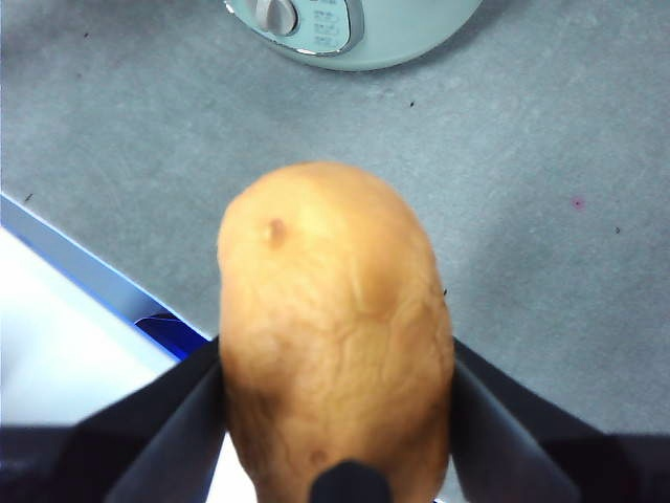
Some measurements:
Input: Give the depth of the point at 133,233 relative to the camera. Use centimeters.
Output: 38.4 centimeters
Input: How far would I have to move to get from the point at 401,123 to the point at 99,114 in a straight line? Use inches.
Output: 10.3 inches
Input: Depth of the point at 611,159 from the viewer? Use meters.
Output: 0.395 meters
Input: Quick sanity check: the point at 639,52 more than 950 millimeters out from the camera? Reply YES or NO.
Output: NO
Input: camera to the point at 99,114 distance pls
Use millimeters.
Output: 410 millimeters
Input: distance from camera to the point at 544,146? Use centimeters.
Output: 39.9 centimeters
